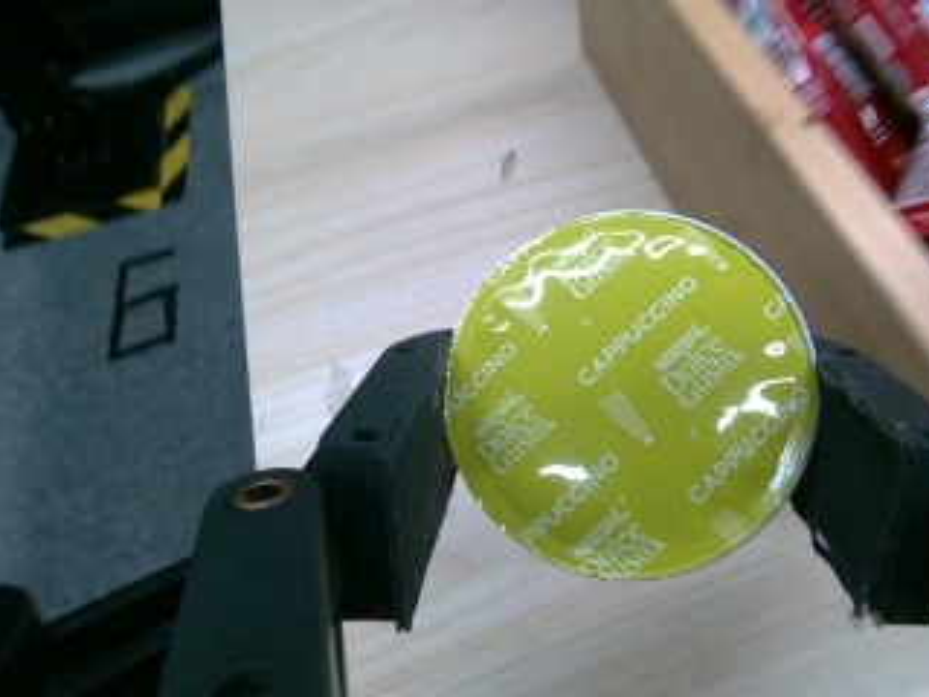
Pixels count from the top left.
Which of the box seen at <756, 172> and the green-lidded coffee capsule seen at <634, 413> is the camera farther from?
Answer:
The more distant is the box.
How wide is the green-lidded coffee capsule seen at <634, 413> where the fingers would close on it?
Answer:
Around 5.1 cm, I'd say.
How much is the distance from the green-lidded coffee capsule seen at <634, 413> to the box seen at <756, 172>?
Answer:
Roughly 10.0 cm.
